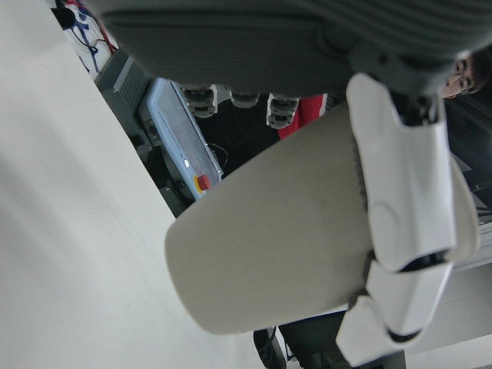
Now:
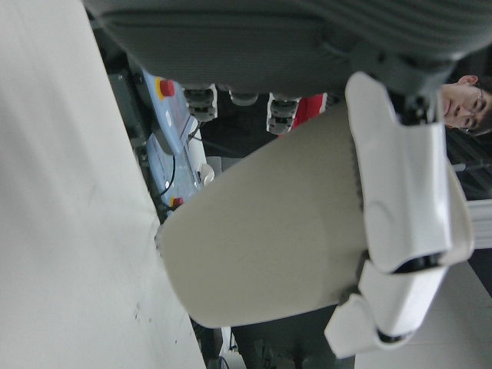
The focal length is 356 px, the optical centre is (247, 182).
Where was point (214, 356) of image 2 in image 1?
out of view
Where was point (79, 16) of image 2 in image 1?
[143, 178]
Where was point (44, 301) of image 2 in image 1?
out of view
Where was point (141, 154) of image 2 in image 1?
hidden
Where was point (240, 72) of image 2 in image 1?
on the gripper
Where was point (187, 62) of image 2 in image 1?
on the gripper
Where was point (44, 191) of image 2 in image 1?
[167, 332]
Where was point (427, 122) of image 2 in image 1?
on the gripper
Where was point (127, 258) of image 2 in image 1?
[217, 342]
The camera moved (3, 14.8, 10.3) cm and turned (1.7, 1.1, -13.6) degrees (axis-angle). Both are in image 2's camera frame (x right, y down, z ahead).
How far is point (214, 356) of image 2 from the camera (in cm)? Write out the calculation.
Same point in image 1: out of view, so can't triangulate
Depth ≈ 82.8 cm
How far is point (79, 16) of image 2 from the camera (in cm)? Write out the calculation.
Same point in image 1: (143, 178)
Lens distortion: small
Corrected for the turn = (143, 178) rotated by (-1.7, -1.1, 13.6) degrees = (138, 163)
Disparity in y = 163 - 16 = 147 px
Pixels from centre = 163 - 182 = -19 px
Depth = (focal length · move down - pixels from centre · move ahead) / disparity = (356 · 14.8 - (-19) · 10.3) / 147 = (5268.8 - (-195.7)) / 147 = 5464.5 / 147 = 37.2 cm
